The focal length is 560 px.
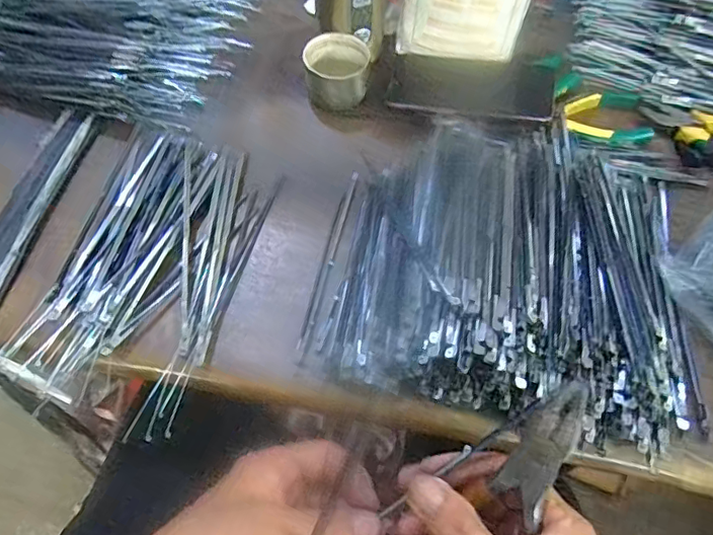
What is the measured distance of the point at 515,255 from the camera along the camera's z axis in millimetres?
398

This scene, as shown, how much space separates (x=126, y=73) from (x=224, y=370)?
30.2 centimetres

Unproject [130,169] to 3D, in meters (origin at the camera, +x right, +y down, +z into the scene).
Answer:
(-0.200, -0.086, 0.494)

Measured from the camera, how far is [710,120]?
534 mm

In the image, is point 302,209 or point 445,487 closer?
point 445,487

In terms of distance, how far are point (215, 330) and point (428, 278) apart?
17.1 centimetres

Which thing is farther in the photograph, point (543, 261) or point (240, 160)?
point (240, 160)

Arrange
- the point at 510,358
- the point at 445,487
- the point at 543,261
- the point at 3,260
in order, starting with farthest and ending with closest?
1. the point at 3,260
2. the point at 543,261
3. the point at 510,358
4. the point at 445,487

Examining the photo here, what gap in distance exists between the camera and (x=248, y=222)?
486 mm

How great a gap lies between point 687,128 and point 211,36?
470mm

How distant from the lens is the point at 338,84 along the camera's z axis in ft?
1.78

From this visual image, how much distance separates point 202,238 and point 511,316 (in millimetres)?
260

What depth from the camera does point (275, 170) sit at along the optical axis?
1.701 feet

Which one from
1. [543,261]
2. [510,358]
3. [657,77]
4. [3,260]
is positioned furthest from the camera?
[657,77]

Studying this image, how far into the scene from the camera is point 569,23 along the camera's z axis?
1.949 ft

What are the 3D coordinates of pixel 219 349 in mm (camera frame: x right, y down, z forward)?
(-105, 62, 430)

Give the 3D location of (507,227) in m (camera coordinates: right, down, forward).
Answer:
(0.110, -0.029, 0.413)

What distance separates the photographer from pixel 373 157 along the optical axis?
0.51 m

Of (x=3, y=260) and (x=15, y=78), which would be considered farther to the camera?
(x=15, y=78)

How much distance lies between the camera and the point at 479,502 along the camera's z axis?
0.26m

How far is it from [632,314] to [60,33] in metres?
0.57

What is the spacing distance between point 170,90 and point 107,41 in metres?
0.08

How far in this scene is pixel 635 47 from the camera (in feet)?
1.79
